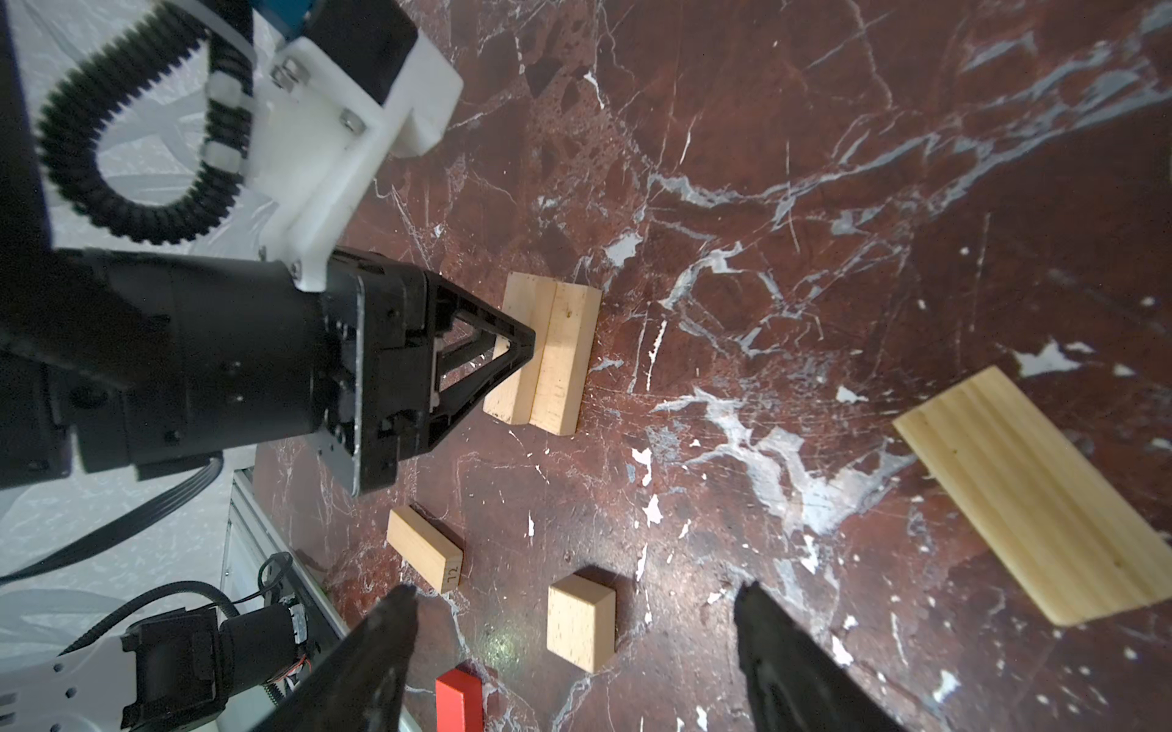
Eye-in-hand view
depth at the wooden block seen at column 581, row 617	19.8 cm
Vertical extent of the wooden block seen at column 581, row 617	2.0 cm
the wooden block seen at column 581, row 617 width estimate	3.4 cm
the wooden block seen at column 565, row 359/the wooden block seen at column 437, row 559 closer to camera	the wooden block seen at column 565, row 359
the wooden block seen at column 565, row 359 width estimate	2.6 cm
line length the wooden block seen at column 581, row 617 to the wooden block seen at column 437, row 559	12.4 cm
